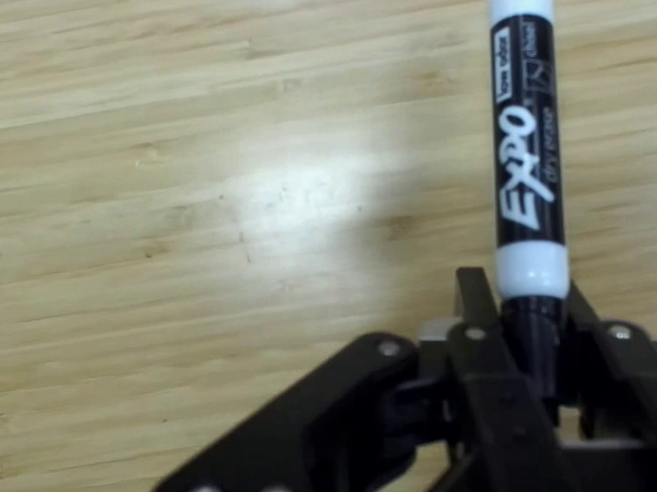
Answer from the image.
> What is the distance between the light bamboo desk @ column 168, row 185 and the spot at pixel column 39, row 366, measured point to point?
7.9 cm
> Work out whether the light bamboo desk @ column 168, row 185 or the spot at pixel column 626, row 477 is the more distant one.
The light bamboo desk @ column 168, row 185
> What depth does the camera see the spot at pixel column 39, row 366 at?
22.9 cm
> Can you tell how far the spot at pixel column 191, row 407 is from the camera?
22.1 cm
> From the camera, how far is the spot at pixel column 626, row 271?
19.5 cm
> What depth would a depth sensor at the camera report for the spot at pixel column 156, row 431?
22.3 cm
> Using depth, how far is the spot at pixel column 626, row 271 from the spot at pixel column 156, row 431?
17.2 cm
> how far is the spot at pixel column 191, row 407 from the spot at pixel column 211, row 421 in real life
0.9 cm
